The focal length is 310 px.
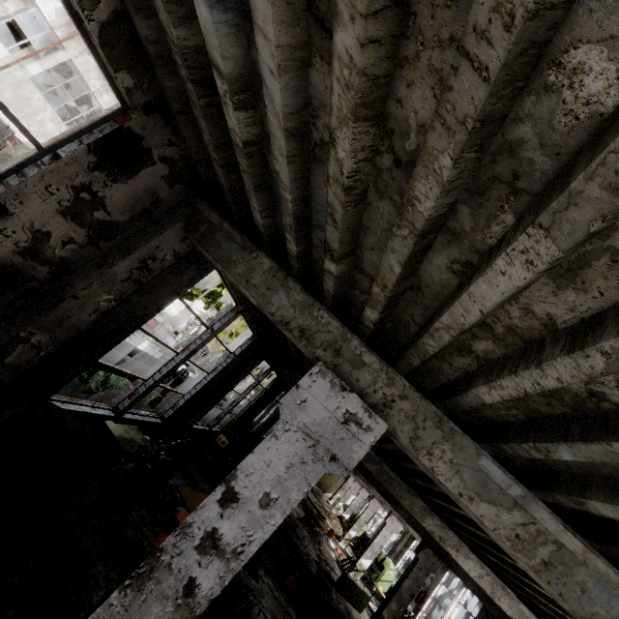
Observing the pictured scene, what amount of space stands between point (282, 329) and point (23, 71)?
80.7ft

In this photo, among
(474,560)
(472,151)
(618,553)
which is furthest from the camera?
(474,560)

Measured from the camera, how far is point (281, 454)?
2605mm

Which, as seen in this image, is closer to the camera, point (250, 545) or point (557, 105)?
point (557, 105)

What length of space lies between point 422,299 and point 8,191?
3.40m

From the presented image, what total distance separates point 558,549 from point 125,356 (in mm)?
9529

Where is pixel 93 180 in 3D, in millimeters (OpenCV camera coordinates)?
(-2031, -1213, 2908)

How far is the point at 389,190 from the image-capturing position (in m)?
1.82

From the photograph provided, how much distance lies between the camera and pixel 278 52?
153 cm

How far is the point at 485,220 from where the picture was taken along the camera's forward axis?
1.49 meters

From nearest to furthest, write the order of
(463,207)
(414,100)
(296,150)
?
(414,100)
(463,207)
(296,150)

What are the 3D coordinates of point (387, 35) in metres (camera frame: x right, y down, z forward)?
(0.30, -1.06, 1.19)

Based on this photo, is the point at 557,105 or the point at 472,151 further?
the point at 472,151

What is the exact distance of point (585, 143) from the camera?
1.01 metres

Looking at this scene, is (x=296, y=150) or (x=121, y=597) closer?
(x=296, y=150)

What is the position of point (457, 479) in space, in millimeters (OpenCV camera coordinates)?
(1241, 1419, 2588)

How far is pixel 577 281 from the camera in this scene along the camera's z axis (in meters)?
1.36

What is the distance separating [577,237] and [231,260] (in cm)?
303

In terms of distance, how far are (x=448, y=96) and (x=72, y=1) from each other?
2.74 metres

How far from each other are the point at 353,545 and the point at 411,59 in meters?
33.3

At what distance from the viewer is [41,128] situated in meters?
19.1

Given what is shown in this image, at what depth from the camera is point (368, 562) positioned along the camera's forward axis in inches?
659

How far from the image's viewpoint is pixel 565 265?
4.42 ft
